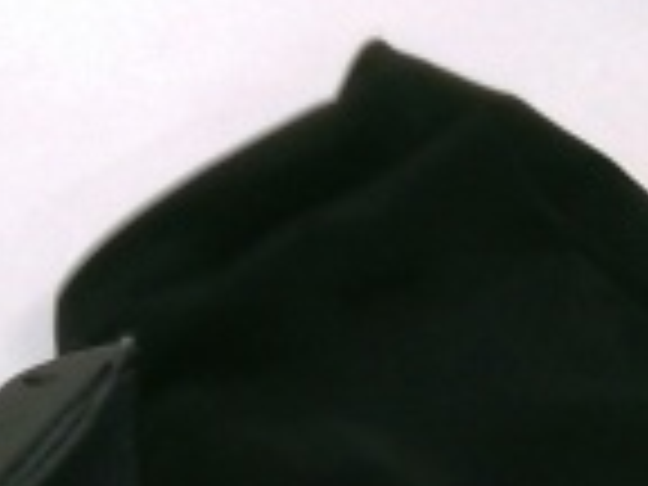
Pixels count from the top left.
In camera coordinates, the cloth at <551, 474> has a depth of nineteen centimetres.
Seen from the camera, the spot at pixel <213, 281> lies at a depth of twenty-two centimetres.
Of the two, the spot at pixel <537, 366> and the spot at pixel <438, 114>, the farther is the spot at pixel <438, 114>.
From the viewpoint of this photo, the spot at pixel <312, 389> is twenty centimetres away.
